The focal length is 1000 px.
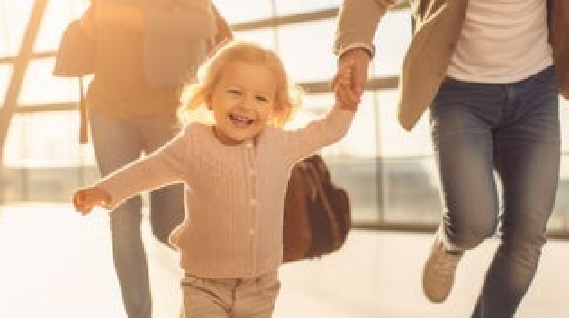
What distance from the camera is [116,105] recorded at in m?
3.56

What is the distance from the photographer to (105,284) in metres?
6.34

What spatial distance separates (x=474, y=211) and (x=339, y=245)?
1.34ft

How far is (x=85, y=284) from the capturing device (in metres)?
6.35

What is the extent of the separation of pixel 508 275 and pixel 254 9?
10065 millimetres

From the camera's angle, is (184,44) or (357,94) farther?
(184,44)

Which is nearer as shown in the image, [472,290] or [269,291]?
[269,291]

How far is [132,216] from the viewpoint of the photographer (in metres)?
3.69

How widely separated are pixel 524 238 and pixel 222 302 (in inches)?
39.3

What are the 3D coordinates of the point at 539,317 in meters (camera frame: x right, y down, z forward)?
(1.20, 0.75, 4.62)

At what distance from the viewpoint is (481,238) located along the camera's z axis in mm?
2860

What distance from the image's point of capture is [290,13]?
1214cm

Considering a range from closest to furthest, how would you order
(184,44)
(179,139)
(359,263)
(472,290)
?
(179,139) < (184,44) < (472,290) < (359,263)

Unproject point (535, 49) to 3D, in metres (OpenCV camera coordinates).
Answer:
(0.74, -0.32, 2.87)

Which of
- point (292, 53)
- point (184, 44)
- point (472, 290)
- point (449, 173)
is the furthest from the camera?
point (292, 53)

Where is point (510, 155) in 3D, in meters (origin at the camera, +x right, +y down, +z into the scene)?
(0.66, -0.01, 2.88)

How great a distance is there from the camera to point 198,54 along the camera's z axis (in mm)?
3575

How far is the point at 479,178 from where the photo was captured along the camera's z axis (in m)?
2.81

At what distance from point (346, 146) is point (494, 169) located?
29.5ft

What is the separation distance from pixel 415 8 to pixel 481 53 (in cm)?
27

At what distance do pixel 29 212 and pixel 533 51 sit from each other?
14044 millimetres

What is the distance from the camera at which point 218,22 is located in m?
3.79

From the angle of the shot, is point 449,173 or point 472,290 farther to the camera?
point 472,290
